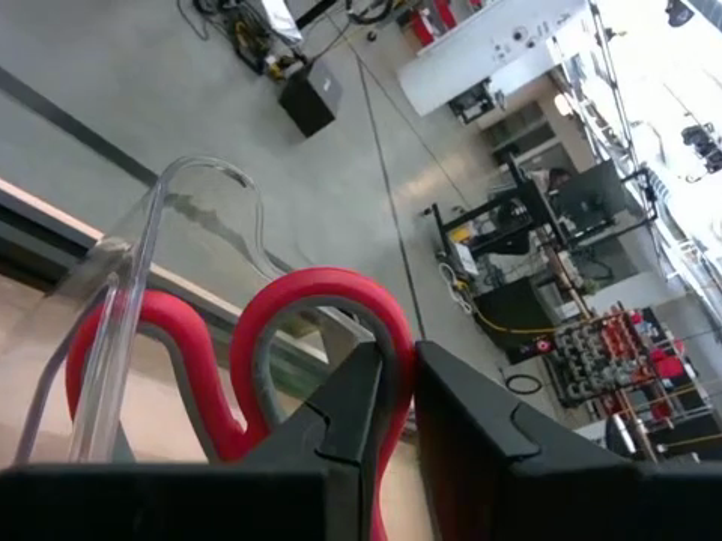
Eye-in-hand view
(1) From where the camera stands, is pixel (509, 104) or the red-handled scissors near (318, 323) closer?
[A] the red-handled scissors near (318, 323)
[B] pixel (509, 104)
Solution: A
